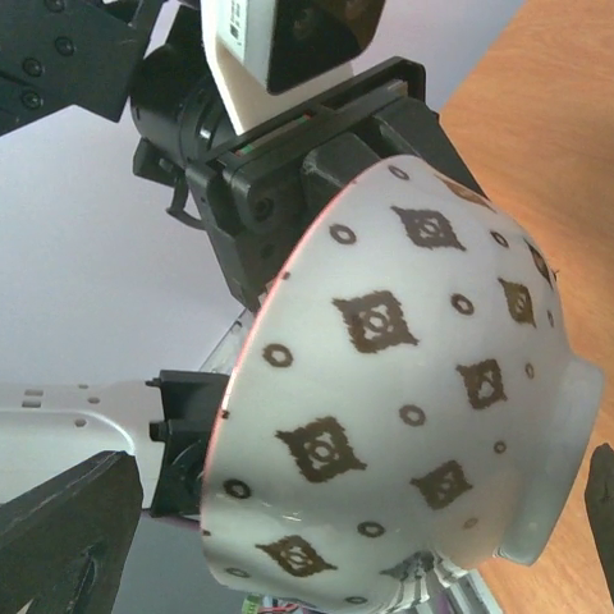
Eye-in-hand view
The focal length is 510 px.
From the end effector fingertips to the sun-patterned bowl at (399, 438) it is 2 centimeters.
